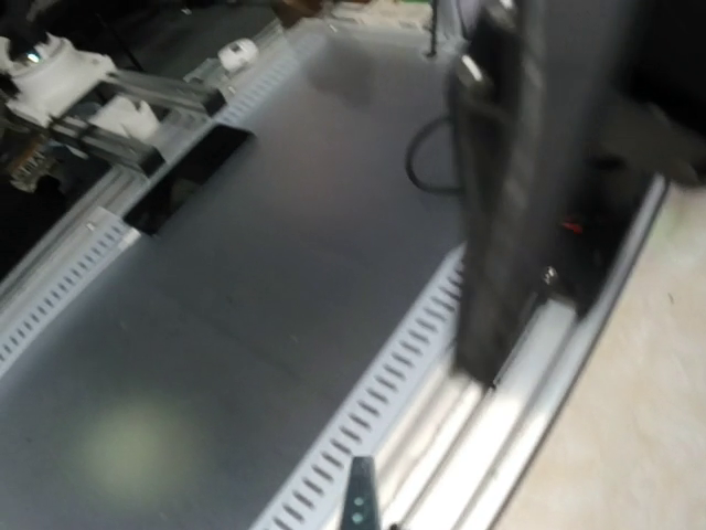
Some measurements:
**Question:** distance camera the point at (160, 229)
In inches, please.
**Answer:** The point at (160, 229) has a depth from the camera of 22.2 inches.

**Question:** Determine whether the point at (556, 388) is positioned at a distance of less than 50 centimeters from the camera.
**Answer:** Yes.

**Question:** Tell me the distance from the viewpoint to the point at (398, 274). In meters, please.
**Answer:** Seen from the camera, the point at (398, 274) lies at a depth of 0.451 meters.

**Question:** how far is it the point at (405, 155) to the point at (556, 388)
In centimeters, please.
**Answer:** The real-world distance between the point at (405, 155) and the point at (556, 388) is approximately 27.2 centimeters.

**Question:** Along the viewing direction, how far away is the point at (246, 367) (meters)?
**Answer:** From where the picture was taken, the point at (246, 367) is about 0.437 meters away.

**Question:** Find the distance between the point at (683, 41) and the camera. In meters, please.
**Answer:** The range from the camera to the point at (683, 41) is 0.108 meters.

